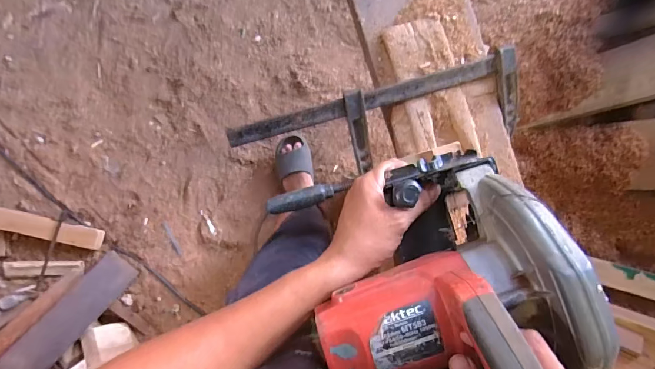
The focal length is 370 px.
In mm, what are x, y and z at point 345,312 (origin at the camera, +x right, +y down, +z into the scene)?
(16, 112, 319)

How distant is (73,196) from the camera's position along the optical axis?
1.25 metres

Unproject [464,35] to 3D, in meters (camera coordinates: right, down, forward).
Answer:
(0.243, -0.263, 0.652)

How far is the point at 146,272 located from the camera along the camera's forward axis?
4.039ft

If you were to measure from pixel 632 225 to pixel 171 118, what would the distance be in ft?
4.94

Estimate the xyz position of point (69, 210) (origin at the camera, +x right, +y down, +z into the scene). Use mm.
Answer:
(-831, 86, 1236)

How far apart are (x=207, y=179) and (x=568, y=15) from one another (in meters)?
1.33

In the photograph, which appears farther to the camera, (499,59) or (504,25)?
(504,25)

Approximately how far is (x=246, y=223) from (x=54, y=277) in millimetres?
618

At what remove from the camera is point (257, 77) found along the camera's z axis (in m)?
1.30

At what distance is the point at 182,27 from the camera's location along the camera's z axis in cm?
130.3

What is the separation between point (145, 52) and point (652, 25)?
5.085ft

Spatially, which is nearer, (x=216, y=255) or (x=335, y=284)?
(x=335, y=284)

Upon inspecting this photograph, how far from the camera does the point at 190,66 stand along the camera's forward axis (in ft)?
4.25

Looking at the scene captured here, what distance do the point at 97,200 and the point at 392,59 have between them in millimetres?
1100

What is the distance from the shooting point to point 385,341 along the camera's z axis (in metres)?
0.30

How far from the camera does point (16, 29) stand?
1301mm

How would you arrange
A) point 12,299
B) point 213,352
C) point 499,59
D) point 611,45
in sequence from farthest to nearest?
point 12,299, point 611,45, point 499,59, point 213,352

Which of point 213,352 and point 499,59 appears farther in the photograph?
point 499,59

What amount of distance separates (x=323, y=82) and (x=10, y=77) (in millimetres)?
1031

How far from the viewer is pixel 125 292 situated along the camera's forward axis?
1212 millimetres

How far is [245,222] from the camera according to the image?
1288 millimetres

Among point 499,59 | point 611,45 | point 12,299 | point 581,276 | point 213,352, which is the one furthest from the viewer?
point 12,299
